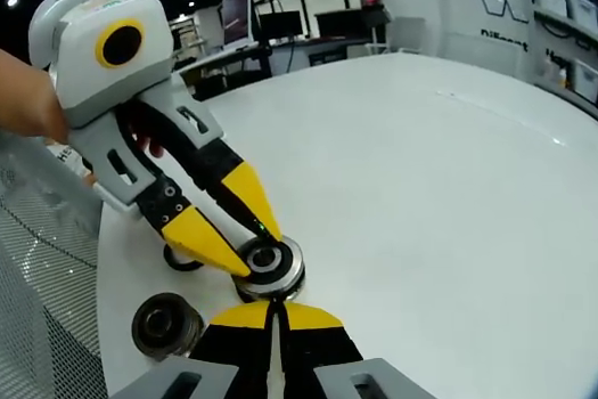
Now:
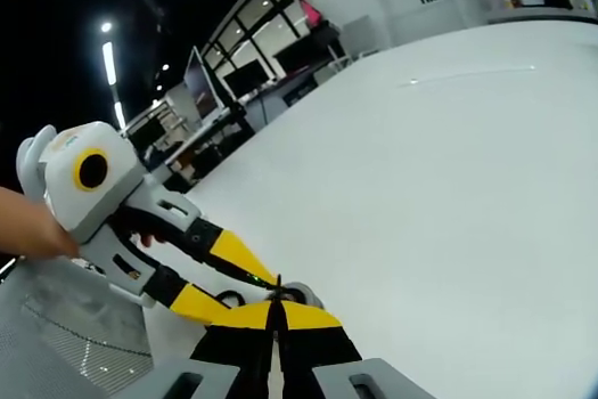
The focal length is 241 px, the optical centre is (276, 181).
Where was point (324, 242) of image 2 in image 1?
[320, 206]
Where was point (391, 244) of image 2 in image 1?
[390, 235]
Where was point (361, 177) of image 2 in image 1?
[376, 158]
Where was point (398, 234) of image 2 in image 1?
[399, 228]
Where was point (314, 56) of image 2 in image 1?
[355, 31]
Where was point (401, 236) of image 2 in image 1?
[402, 232]
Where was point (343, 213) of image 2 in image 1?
[348, 185]
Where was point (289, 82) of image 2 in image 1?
[321, 44]
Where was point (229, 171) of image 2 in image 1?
[236, 102]
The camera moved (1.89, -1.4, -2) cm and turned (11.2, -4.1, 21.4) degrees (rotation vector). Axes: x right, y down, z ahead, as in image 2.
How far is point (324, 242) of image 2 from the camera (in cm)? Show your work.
Same point in image 1: (320, 206)
Lens distortion: small
Without the rotation = (320, 206) rotated by (-11.2, 4.1, -21.4) degrees = (355, 233)
Parallax in x = 355 − 324 = 31 px
Pixels from centre = 355 − 276 = 79 px
Depth = (focal length × move right − pixels from centre × move ahead) / parallax = (241 × 1.89 − 79 × (-2)) / 31 = (455.49 − (-158)) / 31 = 613.49 / 31 = 19.8 cm
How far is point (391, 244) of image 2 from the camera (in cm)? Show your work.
Same point in image 1: (390, 235)
Lens distortion: too large to triangulate
Depth ≈ 15.5 cm
